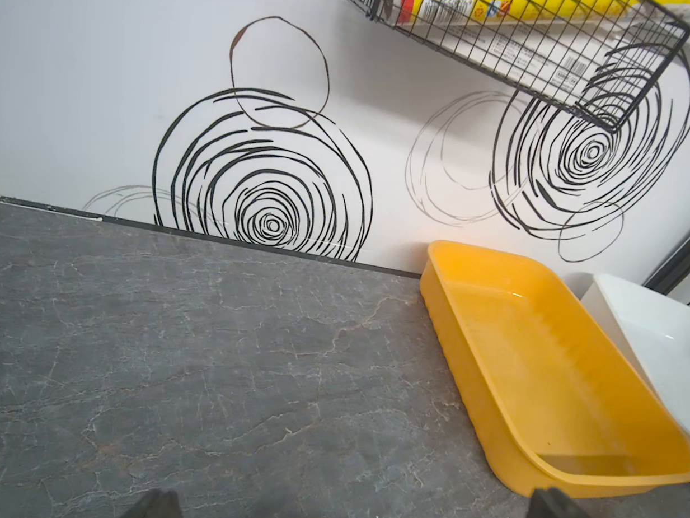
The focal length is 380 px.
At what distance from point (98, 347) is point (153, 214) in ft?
0.775

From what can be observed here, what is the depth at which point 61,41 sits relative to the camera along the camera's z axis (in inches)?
17.18

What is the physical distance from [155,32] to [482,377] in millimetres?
506

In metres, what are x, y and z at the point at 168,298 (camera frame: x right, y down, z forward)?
(-0.198, 0.044, 0.425)

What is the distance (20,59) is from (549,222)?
0.760 m

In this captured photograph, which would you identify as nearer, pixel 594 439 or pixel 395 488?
pixel 395 488

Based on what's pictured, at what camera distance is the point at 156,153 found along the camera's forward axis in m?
0.507

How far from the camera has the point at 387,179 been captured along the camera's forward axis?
572 mm

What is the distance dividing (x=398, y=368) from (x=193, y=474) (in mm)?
246

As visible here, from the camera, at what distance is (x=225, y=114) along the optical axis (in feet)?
1.626

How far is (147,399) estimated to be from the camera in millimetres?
332

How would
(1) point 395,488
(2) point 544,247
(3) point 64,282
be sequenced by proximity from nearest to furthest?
1. (1) point 395,488
2. (3) point 64,282
3. (2) point 544,247

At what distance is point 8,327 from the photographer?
34.5 centimetres

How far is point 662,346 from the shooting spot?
0.678 metres

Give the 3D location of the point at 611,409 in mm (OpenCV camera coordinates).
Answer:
(355, 189, 478)

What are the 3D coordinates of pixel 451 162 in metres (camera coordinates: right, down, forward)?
(0.161, -0.133, 0.572)

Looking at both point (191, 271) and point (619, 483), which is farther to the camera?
point (191, 271)

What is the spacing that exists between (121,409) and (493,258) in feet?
1.748

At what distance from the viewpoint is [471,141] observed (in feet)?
1.837

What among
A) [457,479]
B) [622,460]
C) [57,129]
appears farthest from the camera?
[57,129]

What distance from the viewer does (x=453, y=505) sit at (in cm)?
34.0

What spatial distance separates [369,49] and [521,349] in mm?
439
